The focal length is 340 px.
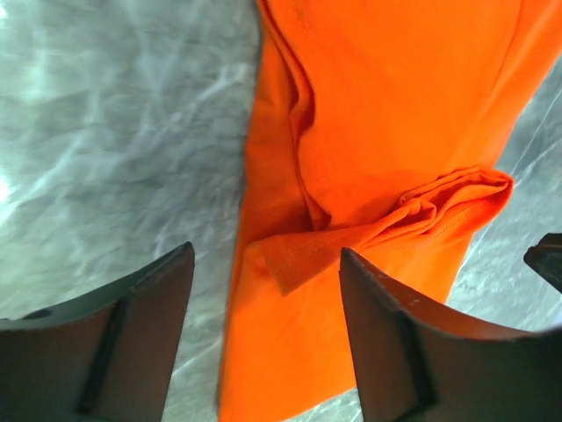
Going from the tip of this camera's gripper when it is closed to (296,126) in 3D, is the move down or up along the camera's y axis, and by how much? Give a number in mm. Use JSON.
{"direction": "up", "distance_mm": 62}

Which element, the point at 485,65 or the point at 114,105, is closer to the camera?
the point at 114,105

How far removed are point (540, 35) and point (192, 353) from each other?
300mm

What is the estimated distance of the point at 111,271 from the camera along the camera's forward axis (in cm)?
16.8

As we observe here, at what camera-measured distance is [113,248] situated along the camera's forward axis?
163 mm

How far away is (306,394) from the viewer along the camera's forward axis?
26.3cm

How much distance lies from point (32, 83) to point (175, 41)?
0.05m

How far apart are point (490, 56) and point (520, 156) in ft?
0.47

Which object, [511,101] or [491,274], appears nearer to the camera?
[511,101]

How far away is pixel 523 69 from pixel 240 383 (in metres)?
0.28

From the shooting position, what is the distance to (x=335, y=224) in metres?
0.20

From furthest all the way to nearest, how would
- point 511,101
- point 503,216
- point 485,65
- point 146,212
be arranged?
point 503,216 > point 511,101 > point 485,65 > point 146,212

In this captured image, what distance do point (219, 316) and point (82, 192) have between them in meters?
0.11

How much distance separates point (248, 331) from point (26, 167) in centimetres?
14.5

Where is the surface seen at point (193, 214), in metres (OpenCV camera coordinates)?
(-0.044, 0.001, 0.176)

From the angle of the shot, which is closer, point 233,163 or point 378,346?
point 378,346

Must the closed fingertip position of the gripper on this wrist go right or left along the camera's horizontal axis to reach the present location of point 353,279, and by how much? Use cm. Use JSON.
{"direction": "right", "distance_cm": 3.3}

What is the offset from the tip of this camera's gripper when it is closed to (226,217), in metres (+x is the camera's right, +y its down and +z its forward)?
(-0.023, -0.015, 0.037)

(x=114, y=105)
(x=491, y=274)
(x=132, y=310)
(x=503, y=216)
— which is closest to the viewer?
(x=132, y=310)

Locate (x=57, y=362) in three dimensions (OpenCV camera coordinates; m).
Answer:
(-0.039, 0.026, 0.060)

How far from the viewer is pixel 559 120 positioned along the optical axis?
316 mm

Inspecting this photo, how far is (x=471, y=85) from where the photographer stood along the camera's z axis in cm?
21.2

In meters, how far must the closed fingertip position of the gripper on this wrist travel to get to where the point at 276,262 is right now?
0.02

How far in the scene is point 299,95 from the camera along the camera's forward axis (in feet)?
0.55

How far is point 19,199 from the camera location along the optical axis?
0.446ft

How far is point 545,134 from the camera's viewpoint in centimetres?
31.6

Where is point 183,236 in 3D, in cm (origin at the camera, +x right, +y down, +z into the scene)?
(-5.0, 1.2, 17.9)
